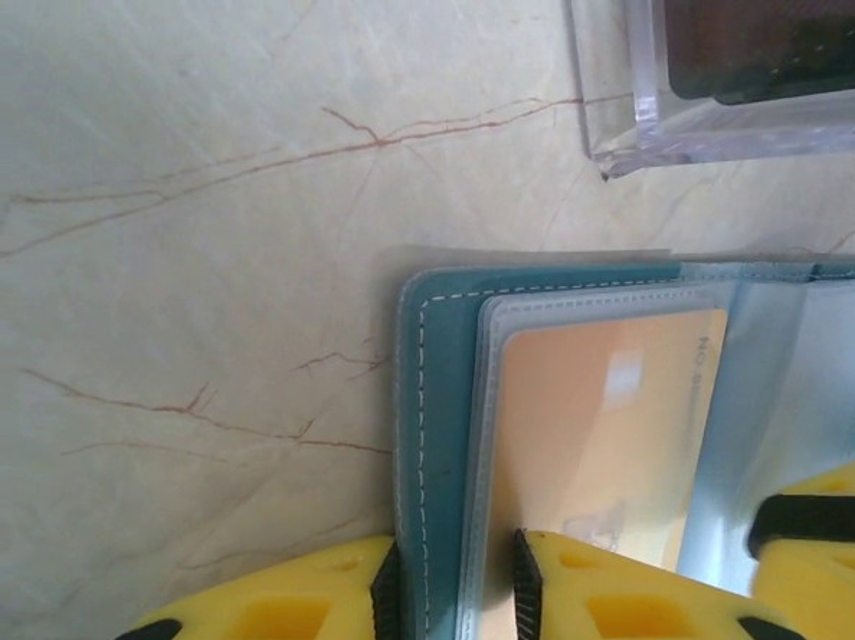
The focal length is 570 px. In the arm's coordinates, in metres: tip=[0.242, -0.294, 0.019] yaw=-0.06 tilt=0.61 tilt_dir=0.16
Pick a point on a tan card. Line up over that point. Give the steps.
Tan card: at (596, 432)
Going straight down, the gripper lands at: (457, 560)
Offset right in the picture ≈ 0.025 m
Offset up in the picture ≈ 0.020 m
Picture right, in the arm's axes = (cos(yaw), sin(yaw)) = (cos(-0.06), sin(-0.06)) = (0.998, -0.060)
Picture up, in the arm's axes = (-sin(yaw), cos(yaw)) = (0.060, 0.998)
Move = offset right * picture right + offset up * picture up = 0.025 * (0.998, -0.060) + 0.020 * (0.060, 0.998) = (0.026, 0.018) m
New position = tip + move = (0.242, -0.294) + (0.026, 0.018) = (0.268, -0.276) m
Length of the move = sqrt(0.026^2 + 0.018^2) = 0.032 m
Lined up already (within 0.02 m)? 0.032 >= 0.02, so no
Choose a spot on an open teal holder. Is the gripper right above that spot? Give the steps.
Open teal holder: at (435, 389)
Going straight down, the gripper lands at: (457, 560)
Offset right in the picture ≈ -0.005 m
Offset up in the picture ≈ 0.033 m
Picture right, in the arm's axes = (cos(yaw), sin(yaw)) = (cos(-0.06), sin(-0.06)) = (0.998, -0.060)
Picture up, in the arm's axes = (-sin(yaw), cos(yaw)) = (0.060, 0.998)
Move = offset right * picture right + offset up * picture up = -0.005 * (0.998, -0.060) + 0.033 * (0.060, 0.998) = (-0.003, 0.033) m
New position = tip + move = (0.242, -0.294) + (-0.003, 0.033) = (0.239, -0.261) m
Length of the move = sqrt((-0.003)^2 + 0.033^2) = 0.033 m
Lined up (within 0.02 m)? 0.033 >= 0.02, so no
